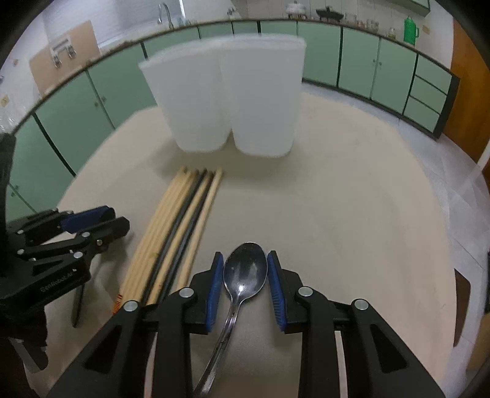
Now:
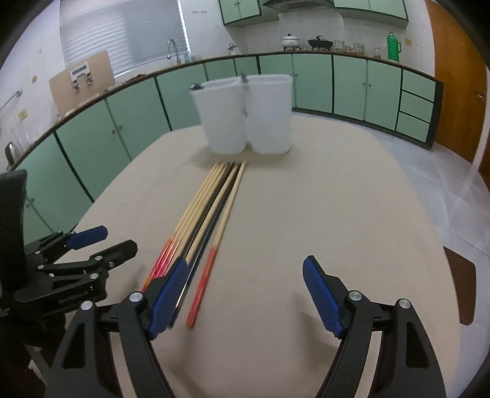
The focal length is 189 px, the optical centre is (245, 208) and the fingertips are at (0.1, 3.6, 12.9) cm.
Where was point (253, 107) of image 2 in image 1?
[234, 83]
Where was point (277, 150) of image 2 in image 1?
[272, 149]
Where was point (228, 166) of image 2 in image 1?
[196, 177]
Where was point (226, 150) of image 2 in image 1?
[198, 146]
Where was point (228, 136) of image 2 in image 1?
[198, 126]
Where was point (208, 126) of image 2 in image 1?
[168, 112]
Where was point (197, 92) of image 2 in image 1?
[147, 65]
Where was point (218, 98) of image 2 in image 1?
[178, 71]
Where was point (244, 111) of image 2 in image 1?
[220, 89]
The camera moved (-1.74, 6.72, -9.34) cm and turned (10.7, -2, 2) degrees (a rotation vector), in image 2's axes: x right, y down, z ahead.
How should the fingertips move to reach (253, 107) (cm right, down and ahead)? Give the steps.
In image 1: (234, 83)
Lens distortion: significant, but it mostly cancels in the depth
Without the rotation = (234, 83) rotated by (-10.7, 2, -2) degrees = (238, 129)
Shift in y = 129 − 107 = 22 px
Pixels from centre = 129 − 208 = -79 px
Depth = (focal length × move down − pixels from centre × move ahead) ÷ shift = (189 × 6.72 − (-79) × (-9.34)) ÷ 22 = (1270.08 − 737.86) ÷ 22 = 532.22 ÷ 22 = 24.2 cm
Right of the camera ≈ 1.2 cm
Down from the camera ≈ -14.5 cm
From the fingertips = (right, down, depth) − fingertips = (1.2, -14.5, 24.2) − (0.1, 3.6, 12.9) = (1.1, -18.1, 11.3) cm
Would the fingertips close on that exact spot? no
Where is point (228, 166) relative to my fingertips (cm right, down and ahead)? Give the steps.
In image 1: (196, 177)
Lens distortion: small
Without the rotation = (196, 177) rotated by (-10.7, 2, -2) degrees = (203, 214)
Shift in y = 214 − 166 = 48 px
Pixels from centre = 214 − 208 = 6 px
Depth = (focal length × move down − pixels from centre × move ahead) ÷ shift = (189 × 6.72 − 6 × (-9.34)) ÷ 48 = (1270.08 − (-56.04)) ÷ 48 = 1326.12 ÷ 48 = 27.6 cm
Right of the camera = (x − centre x) × depth ÷ focal length = (228 − 245) × 27.6 ÷ 189 = -2.5 cm
Down from the camera = (y − centre y) × depth ÷ focal length = (166 − 208) × 27.6 ÷ 189 = -6.1 cm
From the fingertips = (right, down, depth) − fingertips = (-2.5, -6.1, 27.6) − (0.1, 3.6, 12.9) = (-2.6, -9.7, 14.7) cm
Would the fingertips close on that exact spot? no
